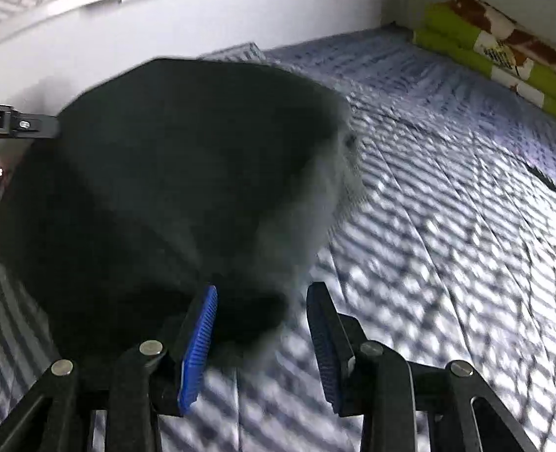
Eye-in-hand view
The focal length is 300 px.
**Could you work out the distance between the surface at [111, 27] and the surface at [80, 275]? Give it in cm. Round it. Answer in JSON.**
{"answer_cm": 49}

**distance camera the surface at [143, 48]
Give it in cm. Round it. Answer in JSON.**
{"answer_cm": 49}

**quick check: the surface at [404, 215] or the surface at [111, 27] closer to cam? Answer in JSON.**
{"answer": "surface at [404, 215]"}

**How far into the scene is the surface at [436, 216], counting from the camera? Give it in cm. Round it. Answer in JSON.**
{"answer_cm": 33}

